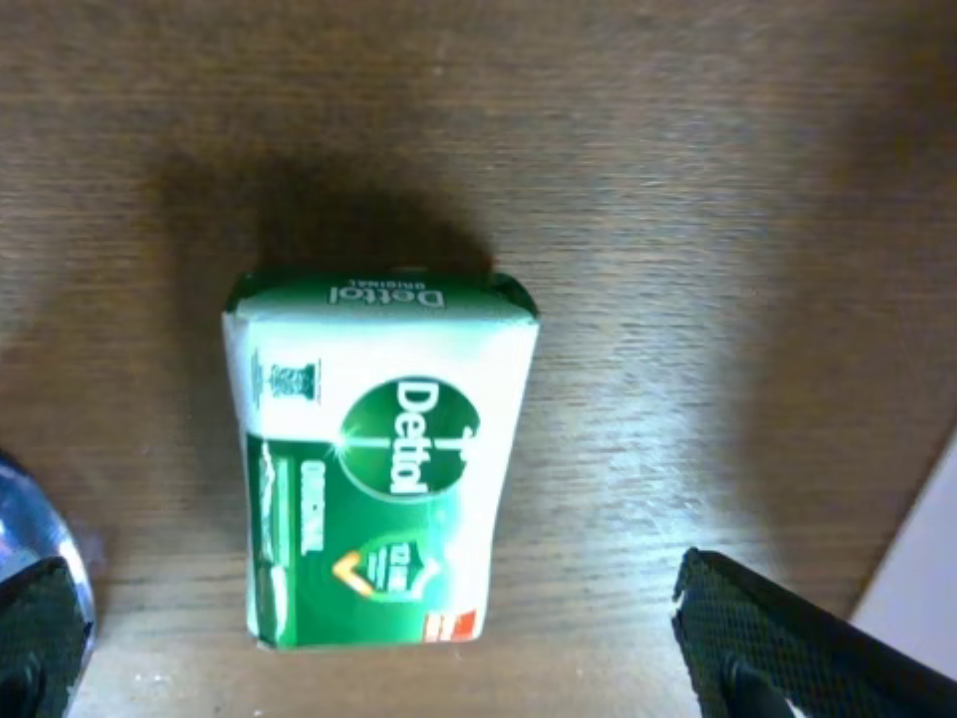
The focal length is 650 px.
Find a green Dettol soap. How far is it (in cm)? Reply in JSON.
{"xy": [377, 358], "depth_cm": 11.5}
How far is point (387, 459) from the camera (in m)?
0.125
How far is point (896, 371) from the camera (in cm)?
15.2
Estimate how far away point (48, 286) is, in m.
0.137
